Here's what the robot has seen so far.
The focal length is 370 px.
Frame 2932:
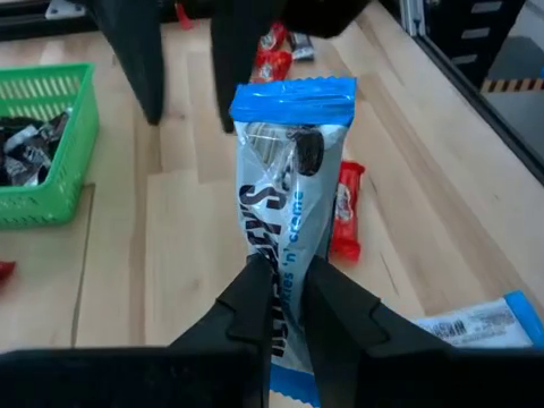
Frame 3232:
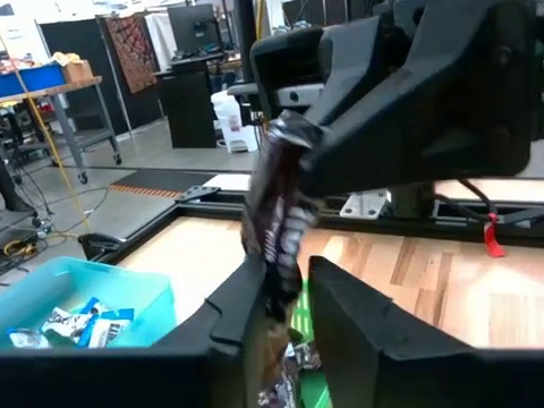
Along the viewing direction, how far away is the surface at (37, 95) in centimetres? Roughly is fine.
320 cm
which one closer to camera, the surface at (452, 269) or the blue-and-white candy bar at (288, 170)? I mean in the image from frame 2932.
the blue-and-white candy bar at (288, 170)
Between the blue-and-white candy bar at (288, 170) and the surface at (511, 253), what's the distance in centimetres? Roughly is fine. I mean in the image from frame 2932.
24 cm
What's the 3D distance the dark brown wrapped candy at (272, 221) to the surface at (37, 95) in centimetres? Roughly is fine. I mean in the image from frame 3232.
388 cm
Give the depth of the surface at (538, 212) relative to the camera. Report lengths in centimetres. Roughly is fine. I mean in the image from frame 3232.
40 cm
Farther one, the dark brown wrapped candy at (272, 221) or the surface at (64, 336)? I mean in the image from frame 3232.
the surface at (64, 336)
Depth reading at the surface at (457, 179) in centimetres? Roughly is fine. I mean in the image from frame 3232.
13 cm
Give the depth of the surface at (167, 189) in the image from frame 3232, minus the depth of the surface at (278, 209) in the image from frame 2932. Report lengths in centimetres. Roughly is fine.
323 cm
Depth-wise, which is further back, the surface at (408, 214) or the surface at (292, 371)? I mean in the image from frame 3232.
the surface at (408, 214)
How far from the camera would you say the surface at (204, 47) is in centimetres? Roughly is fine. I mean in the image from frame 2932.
44 cm
